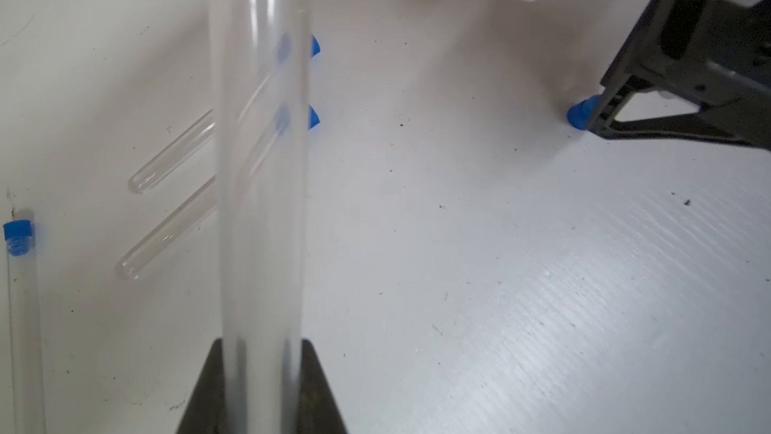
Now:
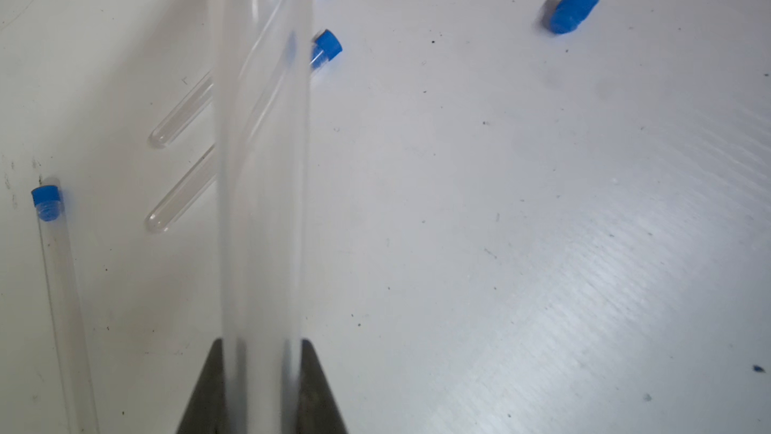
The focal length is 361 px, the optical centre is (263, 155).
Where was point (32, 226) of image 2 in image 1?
[0, 259]
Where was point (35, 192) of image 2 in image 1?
[7, 226]
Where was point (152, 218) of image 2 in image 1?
[124, 264]
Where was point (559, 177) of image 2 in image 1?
[501, 265]
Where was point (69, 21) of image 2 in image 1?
[59, 55]
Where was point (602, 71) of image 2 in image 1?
[544, 172]
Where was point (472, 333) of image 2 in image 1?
[415, 405]
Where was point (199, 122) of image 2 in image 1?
[179, 173]
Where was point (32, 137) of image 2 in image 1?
[10, 166]
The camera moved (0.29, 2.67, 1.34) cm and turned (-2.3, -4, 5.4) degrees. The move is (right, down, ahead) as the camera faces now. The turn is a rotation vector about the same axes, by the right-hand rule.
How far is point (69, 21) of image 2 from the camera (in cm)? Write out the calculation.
Same point in image 1: (59, 55)
Lens distortion: small, but non-square pixels can throw off triangulation
Estimated depth ≈ 28.9 cm
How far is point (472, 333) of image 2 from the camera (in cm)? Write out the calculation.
Same point in image 1: (415, 405)
Lens distortion: small, but non-square pixels can throw off triangulation
Estimated depth ≈ 18.1 cm
